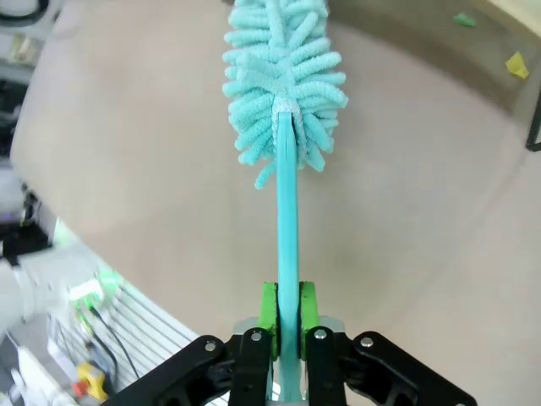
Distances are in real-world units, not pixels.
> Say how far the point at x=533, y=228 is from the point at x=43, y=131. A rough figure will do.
My estimate is 752mm.
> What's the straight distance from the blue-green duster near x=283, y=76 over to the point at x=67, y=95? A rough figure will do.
I get 466mm.
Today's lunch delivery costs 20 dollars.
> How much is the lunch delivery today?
20 dollars
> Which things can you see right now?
I can see a teal duster, my black and green gripper, some cables, a yellow and red object, and small yellow and green pieces.
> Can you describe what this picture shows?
My gripper's green-tipped fingers are holding a teal duster by its handle above a plain beige surface, with some cables and equipment off to the lower left.
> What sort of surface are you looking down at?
It's a smooth, plain beige surface.
